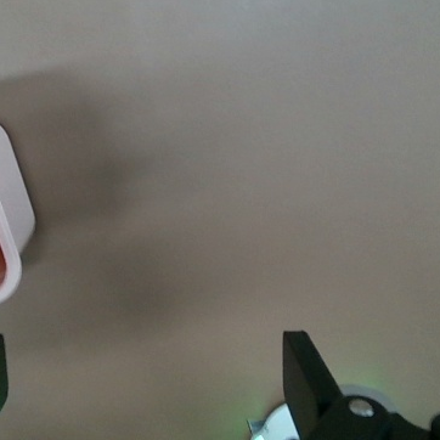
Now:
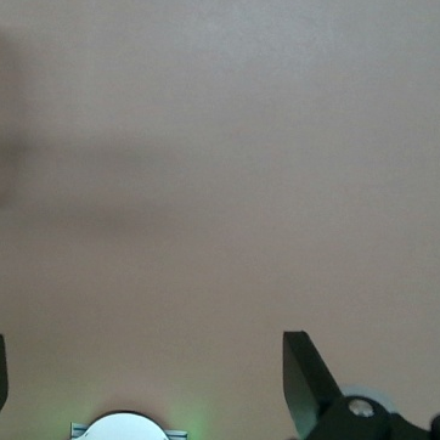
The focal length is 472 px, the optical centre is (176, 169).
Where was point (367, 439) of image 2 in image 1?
on the gripper
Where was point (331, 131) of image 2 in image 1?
[428, 65]
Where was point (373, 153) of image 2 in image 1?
out of view
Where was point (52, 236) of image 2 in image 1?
[173, 259]
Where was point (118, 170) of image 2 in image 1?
[216, 178]
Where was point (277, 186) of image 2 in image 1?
[385, 141]
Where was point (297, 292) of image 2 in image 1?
[437, 239]
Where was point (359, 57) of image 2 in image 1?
out of view
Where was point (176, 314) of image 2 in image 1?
[317, 295]
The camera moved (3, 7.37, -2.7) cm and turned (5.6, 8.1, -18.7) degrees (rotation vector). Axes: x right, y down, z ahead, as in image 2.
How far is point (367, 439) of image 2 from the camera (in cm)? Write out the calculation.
Same point in image 1: it moves with the camera, so can't triangulate
Depth by eye ≈ 9.4 cm
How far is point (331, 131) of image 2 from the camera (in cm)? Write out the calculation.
Same point in image 1: (428, 65)
Lens distortion: small
Without the rotation = (428, 65) rotated by (-5.6, -8.1, 18.7) degrees = (358, 186)
Disparity in y = 186 - 131 = 55 px
Pixels from centre = 186 - 169 = 17 px
Depth = (focal length * move down - pixels from centre * move ahead) / disparity = (472 * 7.37 - 17 * (-2.7)) / 55 = (3478.64 - (-45.9)) / 55 = 3524.54 / 55 = 64.1 cm
